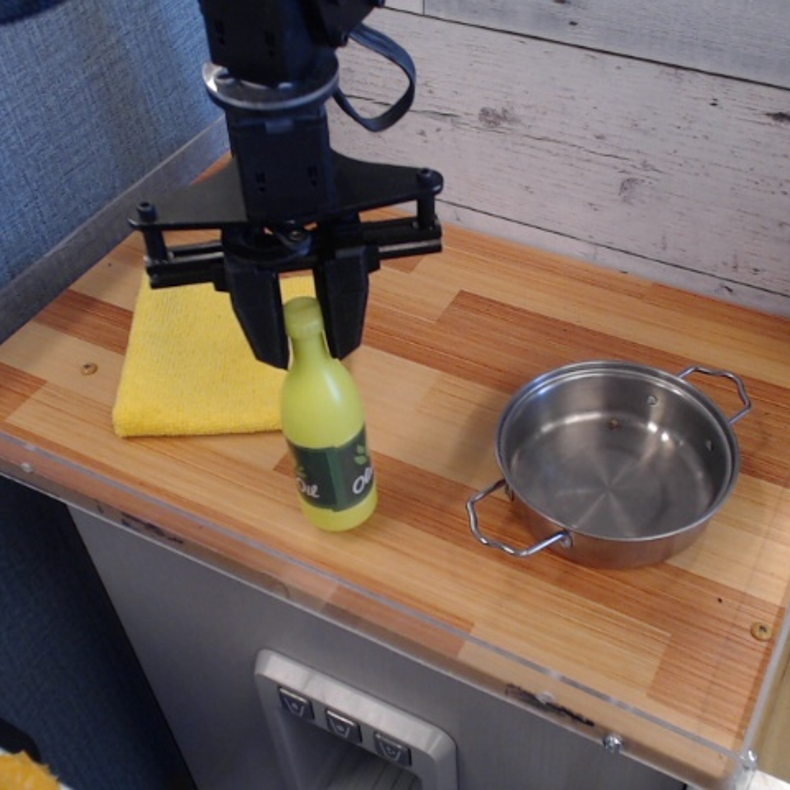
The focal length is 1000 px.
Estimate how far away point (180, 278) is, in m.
0.34
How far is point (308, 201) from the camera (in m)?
0.32
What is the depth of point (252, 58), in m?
0.28
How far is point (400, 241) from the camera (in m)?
0.34
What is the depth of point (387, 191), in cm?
32.8
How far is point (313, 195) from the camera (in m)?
0.32
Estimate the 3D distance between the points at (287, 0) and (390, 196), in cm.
7.6
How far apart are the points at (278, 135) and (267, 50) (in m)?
0.03
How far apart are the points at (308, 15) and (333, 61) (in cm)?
2.0
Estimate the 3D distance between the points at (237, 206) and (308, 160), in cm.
3.2
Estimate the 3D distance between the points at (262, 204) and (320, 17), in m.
0.06
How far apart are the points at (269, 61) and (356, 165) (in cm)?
6.4
